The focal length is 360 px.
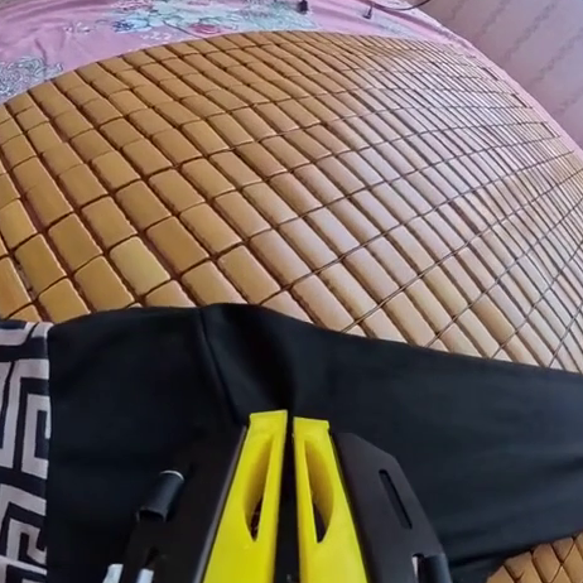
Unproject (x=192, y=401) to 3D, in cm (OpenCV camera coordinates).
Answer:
(-5.2, 5.5, 17.3)

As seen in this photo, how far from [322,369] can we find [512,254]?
0.900 ft

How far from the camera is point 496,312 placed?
29.3 centimetres

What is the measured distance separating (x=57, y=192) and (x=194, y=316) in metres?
0.160

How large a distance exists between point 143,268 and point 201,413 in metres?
0.105

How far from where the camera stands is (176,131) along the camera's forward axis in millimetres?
300

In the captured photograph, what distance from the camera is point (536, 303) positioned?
0.322 meters

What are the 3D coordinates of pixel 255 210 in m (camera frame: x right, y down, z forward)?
(-0.026, -0.062, 0.272)

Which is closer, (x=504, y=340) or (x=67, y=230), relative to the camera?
(x=67, y=230)

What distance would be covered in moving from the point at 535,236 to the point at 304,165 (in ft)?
0.959

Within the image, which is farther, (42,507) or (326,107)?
(326,107)

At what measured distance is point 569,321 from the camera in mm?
330

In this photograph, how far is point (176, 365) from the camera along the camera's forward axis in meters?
0.181

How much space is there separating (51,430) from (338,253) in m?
0.221

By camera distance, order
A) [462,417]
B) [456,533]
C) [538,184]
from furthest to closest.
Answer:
[538,184] > [462,417] > [456,533]

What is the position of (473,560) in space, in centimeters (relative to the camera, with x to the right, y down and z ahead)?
(12.5, 16.6, 16.7)

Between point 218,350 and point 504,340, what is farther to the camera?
point 504,340

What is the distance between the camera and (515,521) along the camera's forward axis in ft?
0.622

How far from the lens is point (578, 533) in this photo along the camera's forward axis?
0.660ft

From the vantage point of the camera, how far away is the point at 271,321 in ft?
0.681

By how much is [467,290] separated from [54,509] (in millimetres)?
337

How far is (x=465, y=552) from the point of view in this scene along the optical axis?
168 mm

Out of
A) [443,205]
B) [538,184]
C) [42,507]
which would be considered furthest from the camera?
[538,184]
